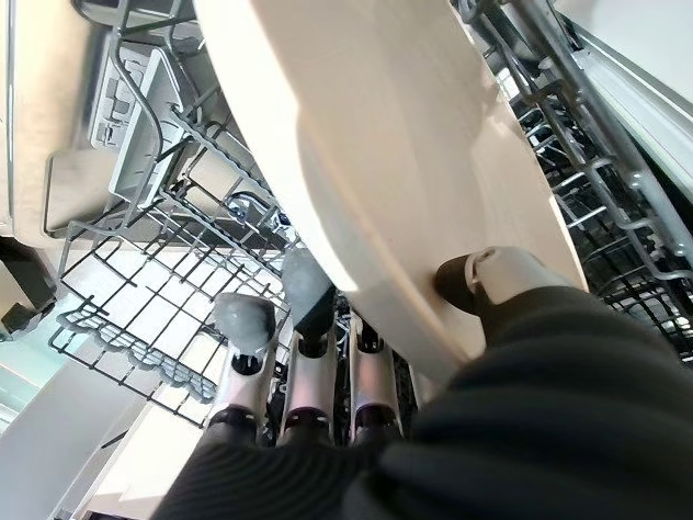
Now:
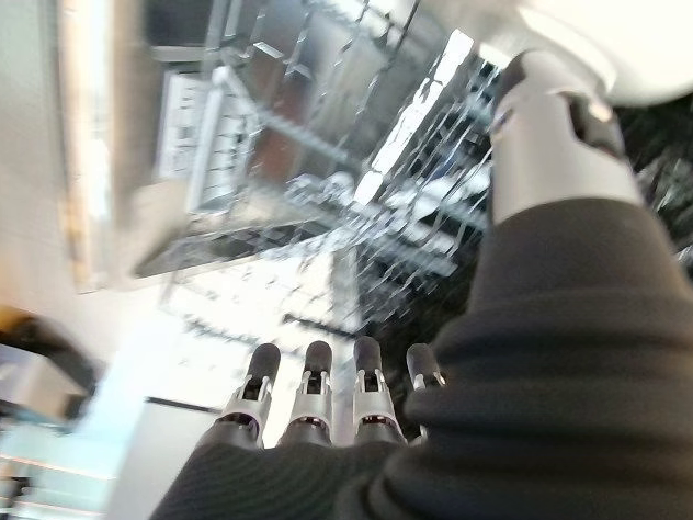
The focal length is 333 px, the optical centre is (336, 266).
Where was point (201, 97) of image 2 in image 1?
[139, 74]
